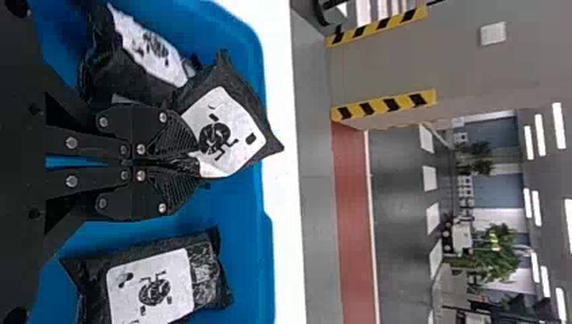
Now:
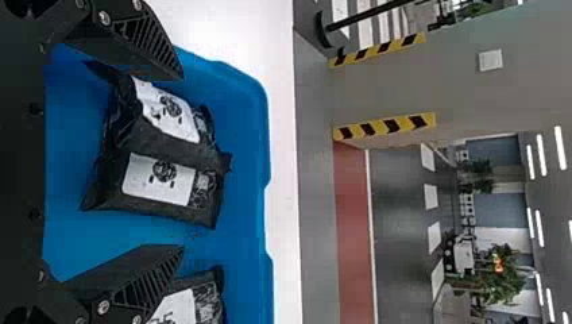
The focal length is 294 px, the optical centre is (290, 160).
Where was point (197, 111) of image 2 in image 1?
[186, 58]
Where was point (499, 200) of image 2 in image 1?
[497, 181]
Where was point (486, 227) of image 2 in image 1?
[484, 208]
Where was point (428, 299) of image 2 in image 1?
[426, 278]
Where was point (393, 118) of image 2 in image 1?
[392, 96]
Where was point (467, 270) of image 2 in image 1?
[465, 250]
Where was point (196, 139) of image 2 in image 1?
[184, 84]
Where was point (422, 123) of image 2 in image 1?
[422, 101]
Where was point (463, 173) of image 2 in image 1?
[461, 155]
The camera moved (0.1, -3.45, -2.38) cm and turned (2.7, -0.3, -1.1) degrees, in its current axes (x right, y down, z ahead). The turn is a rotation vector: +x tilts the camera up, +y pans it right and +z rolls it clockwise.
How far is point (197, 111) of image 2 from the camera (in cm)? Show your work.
In image 1: (186, 58)
Lens distortion: small
Corrected for the turn = (186, 58) rotated by (-2.7, 0.3, 1.1) degrees = (191, 72)
Parallax in y = 72 − 111 = -39 px
Pixels from centre = 72 − 160 = -88 px
Depth = (focal length × move down − pixels from centre × move ahead) ÷ parallax = (294 × (-3.45) − (-88) × (-2.38)) ÷ (-39) = (-1014.3 − 209.44) ÷ (-39) = -1223.74 ÷ (-39) = 31.4 cm
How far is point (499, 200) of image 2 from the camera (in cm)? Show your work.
In image 1: (497, 181)
Lens distortion: small
Corrected for the turn = (497, 181) rotated by (-2.7, 0.3, 1.1) degrees = (500, 199)
Parallax in x = 500 − 499 = 1 px, too small to triangulate
Depth ≈ 1118.6 cm
